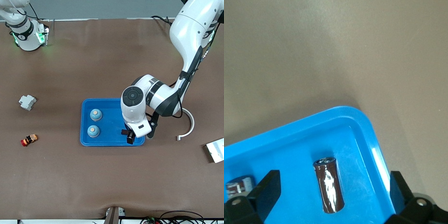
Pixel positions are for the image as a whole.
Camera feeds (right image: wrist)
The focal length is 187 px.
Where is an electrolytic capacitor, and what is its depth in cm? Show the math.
Location: (329, 191)
Edges: (323, 157), (336, 212)
Span in pixels = √((336 − 323)² + (212 − 157)²) = 57 px
Real span ≈ 6.6 cm
Depth = focal length × real span / span in pixels = 187 × 6.6 / 57 = 21.7 cm
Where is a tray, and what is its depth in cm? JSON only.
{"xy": [377, 159], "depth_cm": 22.3}
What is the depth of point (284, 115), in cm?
24.8
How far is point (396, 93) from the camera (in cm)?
25.3
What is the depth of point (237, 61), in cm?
24.5
